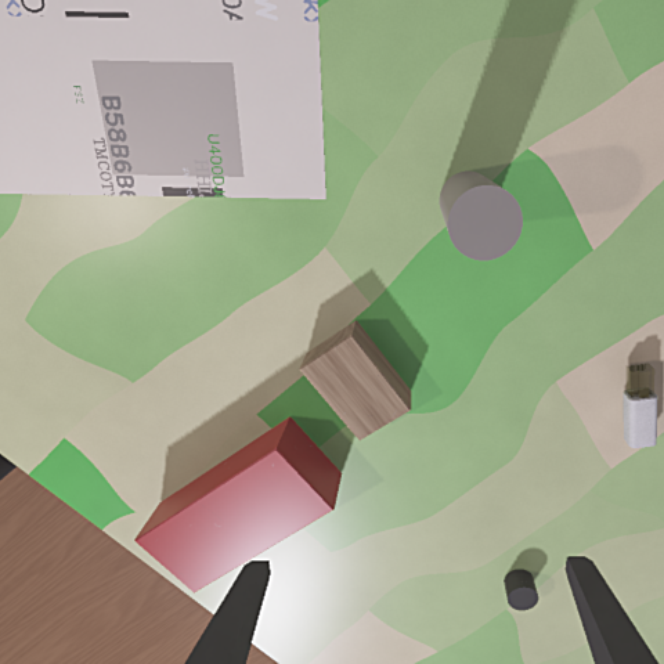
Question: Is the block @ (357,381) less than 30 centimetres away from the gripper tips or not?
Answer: yes

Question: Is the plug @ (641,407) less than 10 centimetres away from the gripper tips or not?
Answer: no

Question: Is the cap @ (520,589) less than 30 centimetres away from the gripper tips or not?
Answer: yes

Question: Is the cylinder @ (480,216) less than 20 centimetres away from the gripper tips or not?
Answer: yes

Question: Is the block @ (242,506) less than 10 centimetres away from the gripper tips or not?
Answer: no

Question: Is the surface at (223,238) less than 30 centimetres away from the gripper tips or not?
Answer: yes

